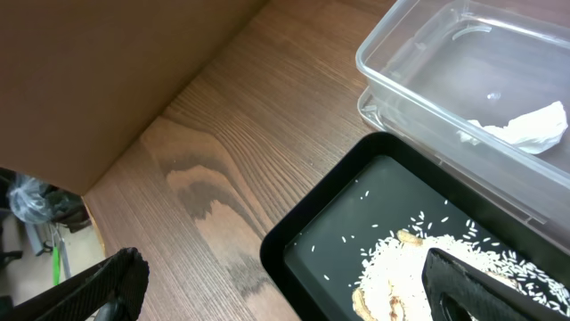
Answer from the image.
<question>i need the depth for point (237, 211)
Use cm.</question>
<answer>37.3 cm or so.</answer>
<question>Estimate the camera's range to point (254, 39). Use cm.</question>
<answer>48.5 cm, roughly.</answer>
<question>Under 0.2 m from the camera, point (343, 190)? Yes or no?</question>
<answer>No</answer>
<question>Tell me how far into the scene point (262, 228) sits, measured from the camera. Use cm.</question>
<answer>About 35.1 cm from the camera.</answer>
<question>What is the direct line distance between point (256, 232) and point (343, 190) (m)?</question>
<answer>Around 0.117 m, point to point.</answer>
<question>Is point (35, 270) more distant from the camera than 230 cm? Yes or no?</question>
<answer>No</answer>
